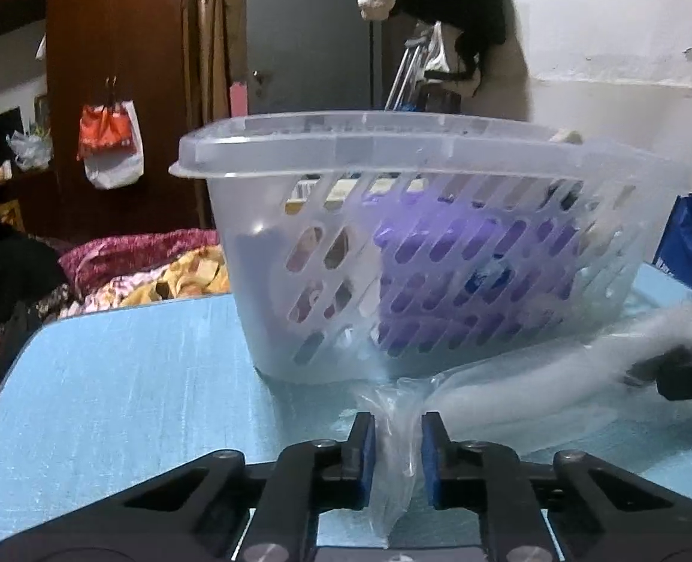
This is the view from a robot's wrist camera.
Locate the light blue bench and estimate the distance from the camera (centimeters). x=115, y=388, 23.3 centimeters
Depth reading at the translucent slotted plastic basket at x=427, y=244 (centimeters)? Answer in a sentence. The translucent slotted plastic basket at x=427, y=244 sits 20.5 centimeters from the camera.
